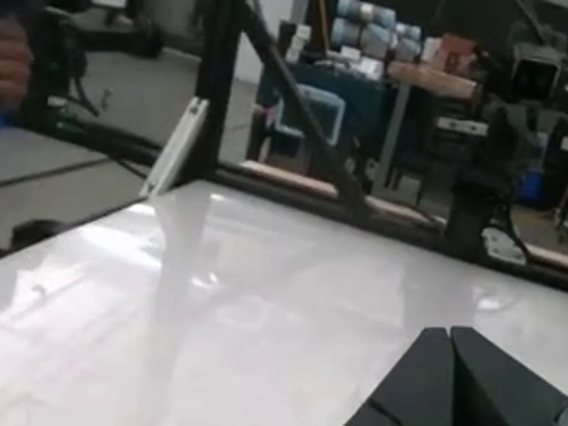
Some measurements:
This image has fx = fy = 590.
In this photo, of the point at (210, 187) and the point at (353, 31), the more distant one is the point at (353, 31).
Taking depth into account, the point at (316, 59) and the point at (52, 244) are 7 ft apart.
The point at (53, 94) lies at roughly 3 ft from the camera.
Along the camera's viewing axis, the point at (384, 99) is 9 ft out.
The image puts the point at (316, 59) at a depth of 9 ft.
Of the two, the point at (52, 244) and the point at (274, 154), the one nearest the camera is the point at (52, 244).
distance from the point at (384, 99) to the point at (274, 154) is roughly 2 ft
